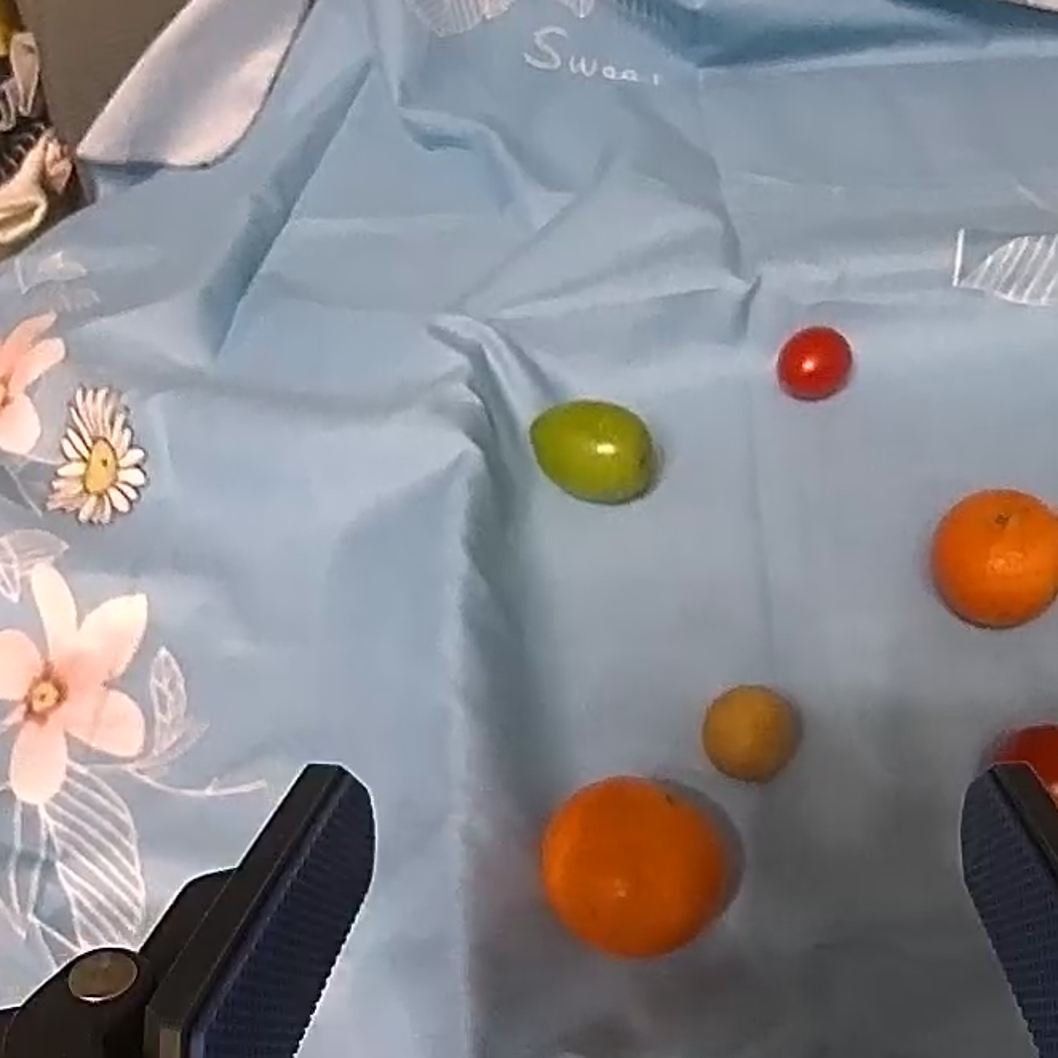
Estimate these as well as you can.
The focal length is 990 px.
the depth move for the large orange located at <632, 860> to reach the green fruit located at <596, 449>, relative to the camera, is farther
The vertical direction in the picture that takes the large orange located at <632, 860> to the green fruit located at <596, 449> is up.
